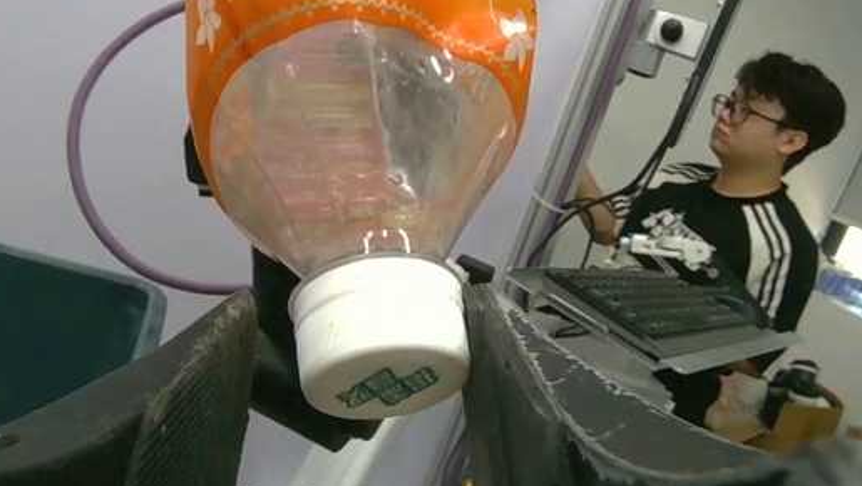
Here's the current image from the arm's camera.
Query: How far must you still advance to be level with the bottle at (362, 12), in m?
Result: 0.034 metres
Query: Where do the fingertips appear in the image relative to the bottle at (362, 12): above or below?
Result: Below
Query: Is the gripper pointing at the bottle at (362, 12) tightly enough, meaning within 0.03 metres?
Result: No
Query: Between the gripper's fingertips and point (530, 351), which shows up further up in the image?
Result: The gripper's fingertips
